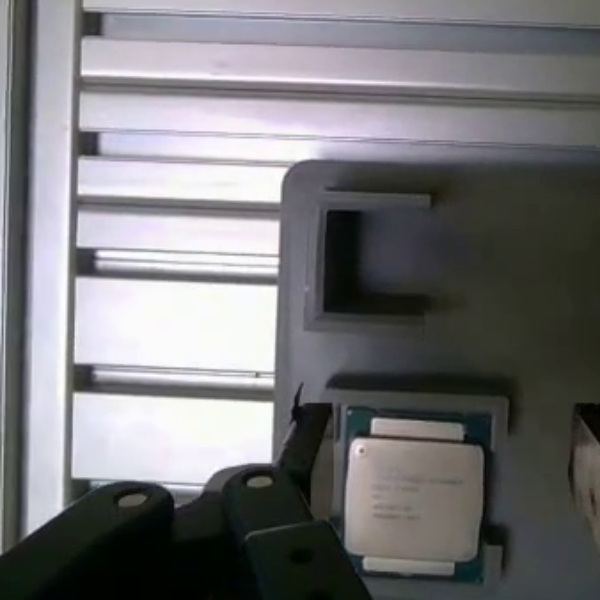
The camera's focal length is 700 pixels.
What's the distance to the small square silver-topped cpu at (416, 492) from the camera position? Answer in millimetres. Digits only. 214
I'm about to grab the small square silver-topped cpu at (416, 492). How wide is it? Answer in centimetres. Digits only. 4.2
